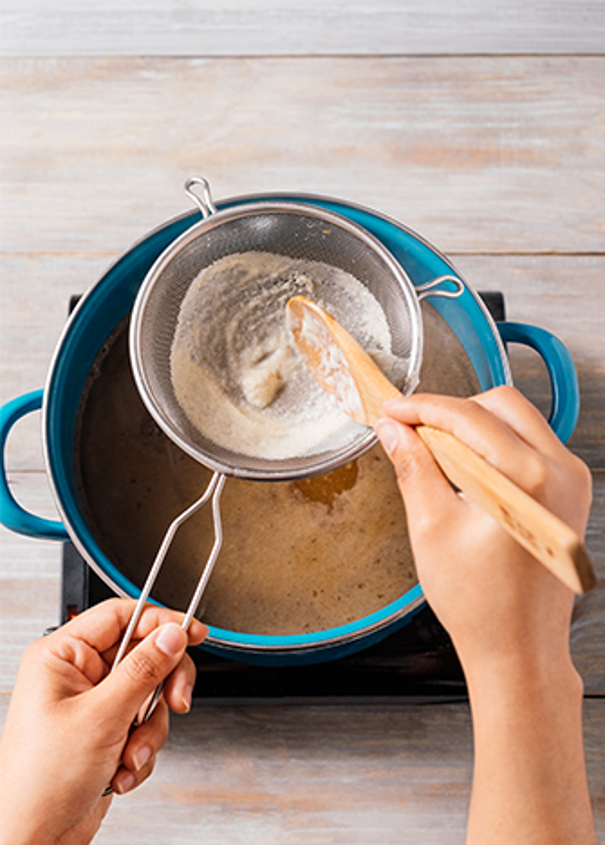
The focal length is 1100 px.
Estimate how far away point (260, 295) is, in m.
0.711
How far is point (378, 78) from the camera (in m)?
0.856
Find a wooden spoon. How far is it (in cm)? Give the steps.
Location: (443, 445)
Endpoints: (288, 315), (595, 582)
Apparent span = √((595 − 288)² + (582 − 315)²) = 407 px
Physical span ≈ 19.9 cm
Distance = focal length × physical span ÷ apparent span = 1100 × 19.9 ÷ 407 = 53.8 cm
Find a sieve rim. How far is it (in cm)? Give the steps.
Location: (269, 464)
Endpoints: (204, 464), (327, 212)
Apparent span = √((327 − 204)² + (464 − 212)²) = 280 px
Physical span ≈ 16.6 cm
Distance = focal length × physical span ÷ apparent span = 1100 × 16.6 ÷ 280 = 65.2 cm
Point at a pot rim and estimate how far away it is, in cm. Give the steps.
Location: (219, 632)
Endpoints: (251, 195), (266, 650)
Apparent span = √((266 − 251)² + (650 − 195)²) = 455 px
Physical span ≈ 26.8 cm
Distance = focal length × physical span ÷ apparent span = 1100 × 26.8 ÷ 455 = 64.8 cm
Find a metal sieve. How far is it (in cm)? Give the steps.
Location: (289, 242)
Endpoints: (116, 661), (325, 210)
Apparent span = √((325 − 116)² + (661 − 210)²) = 497 px
Physical span ≈ 30.8 cm
Distance = focal length × physical span ÷ apparent span = 1100 × 30.8 ÷ 497 = 68.2 cm
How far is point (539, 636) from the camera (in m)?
0.574
